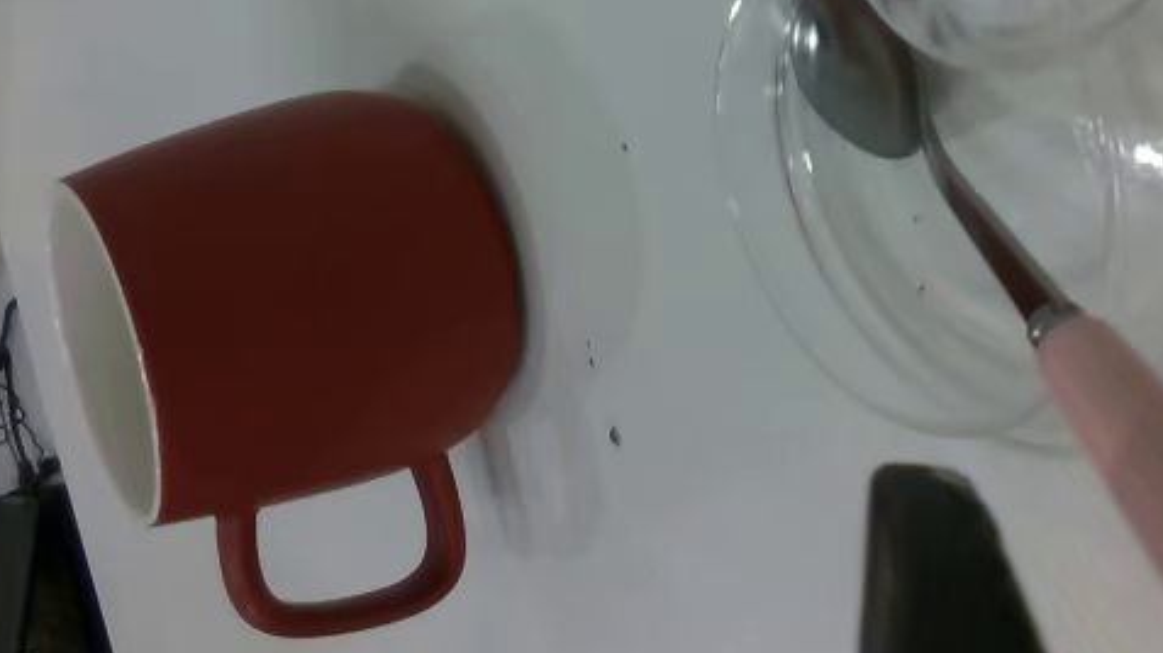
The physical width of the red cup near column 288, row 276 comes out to 4.2 in.
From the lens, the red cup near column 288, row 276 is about 12.0 in away.
